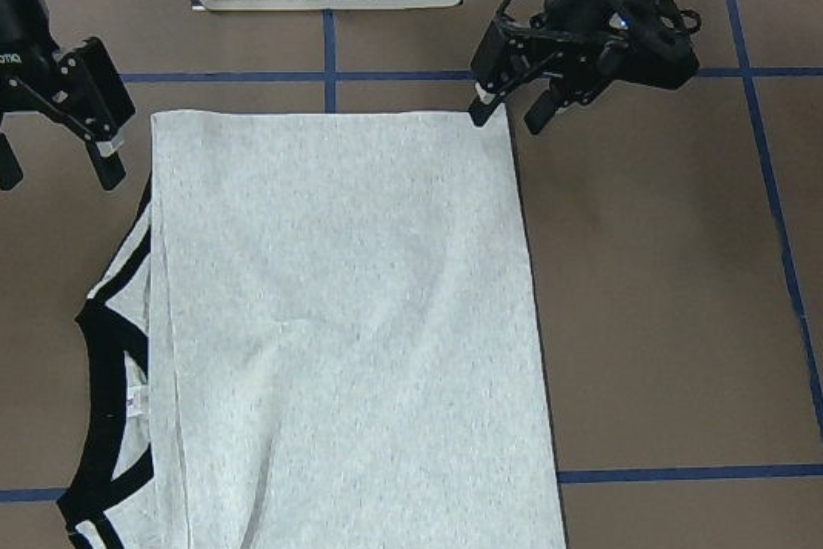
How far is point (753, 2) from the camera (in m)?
1.064
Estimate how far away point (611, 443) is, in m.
0.861
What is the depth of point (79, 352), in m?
0.874
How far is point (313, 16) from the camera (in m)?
1.029
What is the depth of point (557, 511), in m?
0.820
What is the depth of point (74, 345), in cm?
87.7
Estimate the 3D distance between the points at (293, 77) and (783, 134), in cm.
46.5
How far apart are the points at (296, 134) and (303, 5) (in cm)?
15.7
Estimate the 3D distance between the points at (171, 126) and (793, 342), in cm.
57.0
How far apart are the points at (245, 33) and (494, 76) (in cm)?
27.9
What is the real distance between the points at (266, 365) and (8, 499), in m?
0.222
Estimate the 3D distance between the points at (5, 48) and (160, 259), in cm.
25.5
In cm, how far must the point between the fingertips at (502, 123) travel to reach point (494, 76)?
8.1
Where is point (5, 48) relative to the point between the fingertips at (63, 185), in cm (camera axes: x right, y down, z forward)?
-0.6, -7.2, -9.7
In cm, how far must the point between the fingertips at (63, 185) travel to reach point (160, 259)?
13.8
